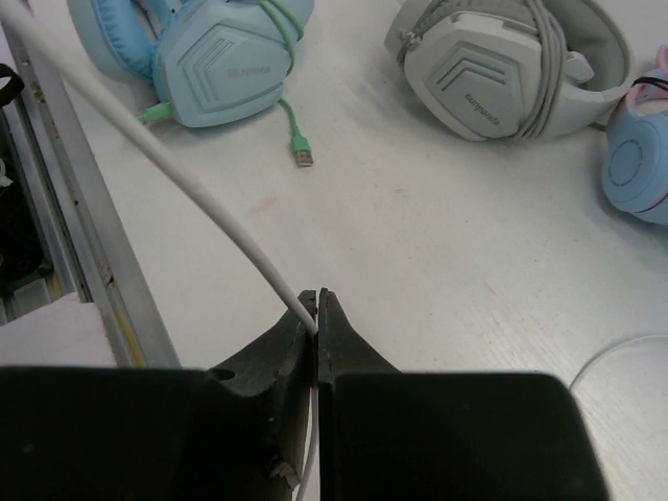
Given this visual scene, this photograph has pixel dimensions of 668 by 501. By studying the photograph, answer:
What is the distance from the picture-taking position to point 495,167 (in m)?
0.341

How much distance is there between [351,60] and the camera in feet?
1.316

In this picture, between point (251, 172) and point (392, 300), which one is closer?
point (392, 300)

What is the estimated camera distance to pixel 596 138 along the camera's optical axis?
355 millimetres

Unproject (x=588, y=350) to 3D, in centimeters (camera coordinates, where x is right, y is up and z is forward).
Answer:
(17.0, -6.2, 27.0)

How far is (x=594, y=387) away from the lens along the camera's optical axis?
26.0 centimetres

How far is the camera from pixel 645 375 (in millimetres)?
263

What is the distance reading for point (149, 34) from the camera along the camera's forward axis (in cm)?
36.8

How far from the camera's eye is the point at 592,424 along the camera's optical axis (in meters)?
0.249

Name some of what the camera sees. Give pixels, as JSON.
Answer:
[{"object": "thin white cable", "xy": [179, 172]}]

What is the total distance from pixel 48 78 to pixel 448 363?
18.13 inches

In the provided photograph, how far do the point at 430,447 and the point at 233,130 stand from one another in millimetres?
365

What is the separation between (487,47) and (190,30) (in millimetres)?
211

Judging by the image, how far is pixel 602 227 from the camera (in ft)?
1.030

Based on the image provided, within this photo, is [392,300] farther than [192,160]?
No

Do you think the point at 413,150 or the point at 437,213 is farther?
the point at 413,150

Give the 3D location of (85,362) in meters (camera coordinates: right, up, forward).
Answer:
(-0.164, -0.070, 0.267)

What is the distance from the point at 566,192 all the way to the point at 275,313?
0.251 meters
